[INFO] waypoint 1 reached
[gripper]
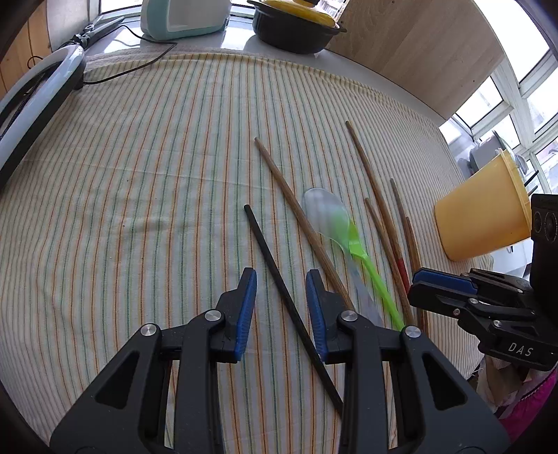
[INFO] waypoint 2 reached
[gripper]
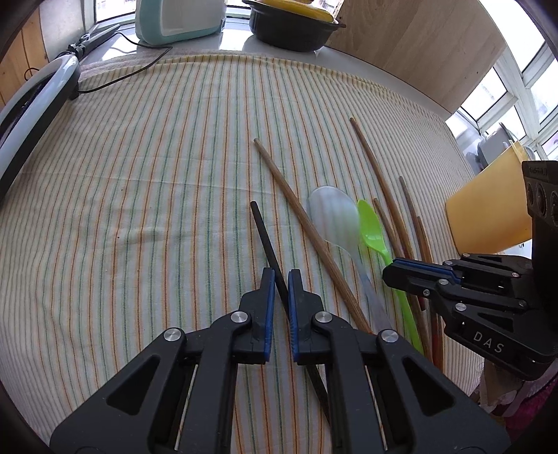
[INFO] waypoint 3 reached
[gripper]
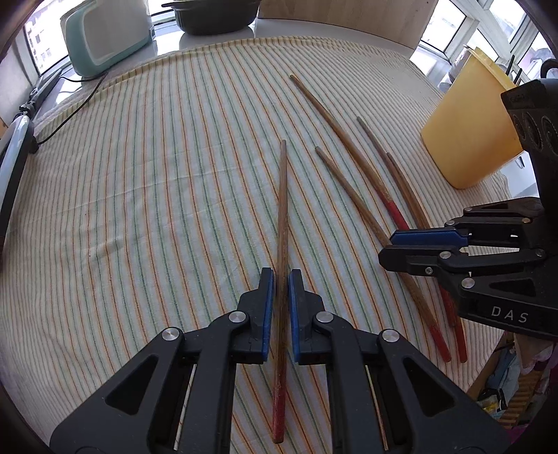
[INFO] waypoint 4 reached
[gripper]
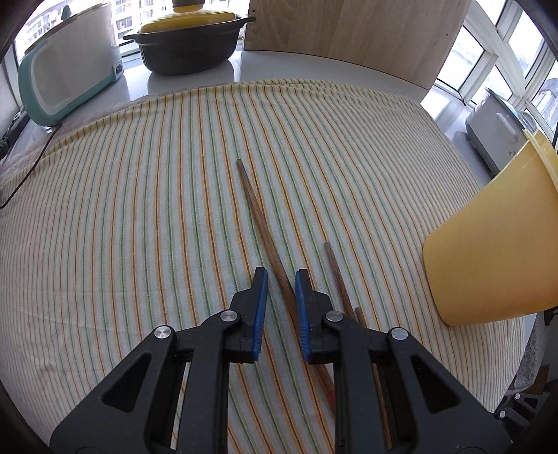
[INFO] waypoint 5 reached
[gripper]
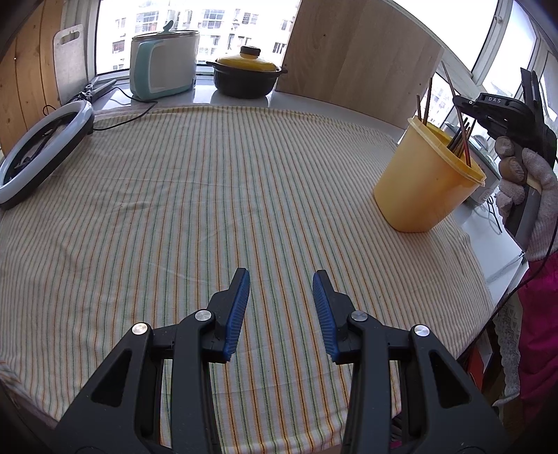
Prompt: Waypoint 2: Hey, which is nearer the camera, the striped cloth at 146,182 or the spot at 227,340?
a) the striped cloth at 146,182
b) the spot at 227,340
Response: b

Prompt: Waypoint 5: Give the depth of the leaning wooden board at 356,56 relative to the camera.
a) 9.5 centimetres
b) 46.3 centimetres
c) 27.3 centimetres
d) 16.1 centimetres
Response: b

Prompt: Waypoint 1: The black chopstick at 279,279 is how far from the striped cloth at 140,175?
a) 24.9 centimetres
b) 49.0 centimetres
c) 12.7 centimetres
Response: c

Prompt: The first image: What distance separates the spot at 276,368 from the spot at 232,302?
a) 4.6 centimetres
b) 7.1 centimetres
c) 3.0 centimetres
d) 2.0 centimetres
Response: b

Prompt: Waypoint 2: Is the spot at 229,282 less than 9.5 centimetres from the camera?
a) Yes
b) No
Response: b

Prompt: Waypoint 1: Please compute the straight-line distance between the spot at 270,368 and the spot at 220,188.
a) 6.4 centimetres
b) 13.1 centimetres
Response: b

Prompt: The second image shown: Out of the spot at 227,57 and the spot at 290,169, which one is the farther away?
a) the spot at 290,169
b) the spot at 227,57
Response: b

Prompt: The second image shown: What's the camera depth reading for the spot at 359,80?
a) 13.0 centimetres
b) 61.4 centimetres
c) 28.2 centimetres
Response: c

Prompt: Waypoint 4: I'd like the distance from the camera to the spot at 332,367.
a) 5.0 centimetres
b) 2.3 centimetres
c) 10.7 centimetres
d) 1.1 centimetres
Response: c

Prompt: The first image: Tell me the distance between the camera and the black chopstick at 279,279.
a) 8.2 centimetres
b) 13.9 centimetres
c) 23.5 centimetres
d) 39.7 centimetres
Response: b

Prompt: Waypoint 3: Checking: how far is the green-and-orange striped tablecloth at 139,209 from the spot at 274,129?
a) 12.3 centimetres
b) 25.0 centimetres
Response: a

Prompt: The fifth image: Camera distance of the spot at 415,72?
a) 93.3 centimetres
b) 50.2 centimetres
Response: b

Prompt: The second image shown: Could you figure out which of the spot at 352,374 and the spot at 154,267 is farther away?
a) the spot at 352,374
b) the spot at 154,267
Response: b

